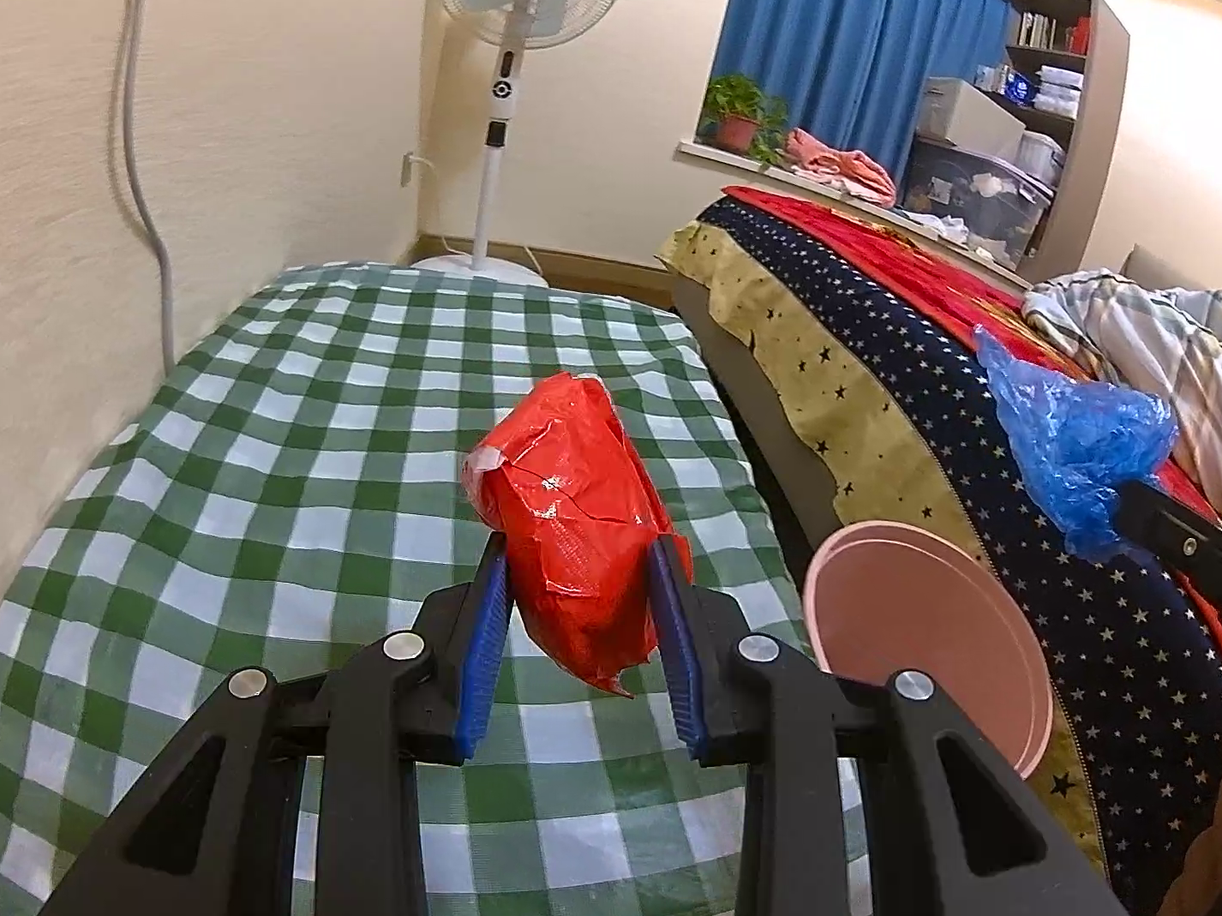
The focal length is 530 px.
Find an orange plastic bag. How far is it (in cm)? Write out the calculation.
Position in the image: (557, 477)
Edges: (522, 401), (637, 663)
Span in pixels = sqrt((637 - 522)^2 + (663 - 401)^2) = 286 px
True span: about 6.8 cm
Distance = focal length * true span / span in pixels = 530 * 6.8 / 286 = 12.6 cm
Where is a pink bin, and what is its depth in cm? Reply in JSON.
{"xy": [895, 597], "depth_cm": 39.2}
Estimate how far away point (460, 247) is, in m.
1.508
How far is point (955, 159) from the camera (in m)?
1.714
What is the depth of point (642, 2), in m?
1.146
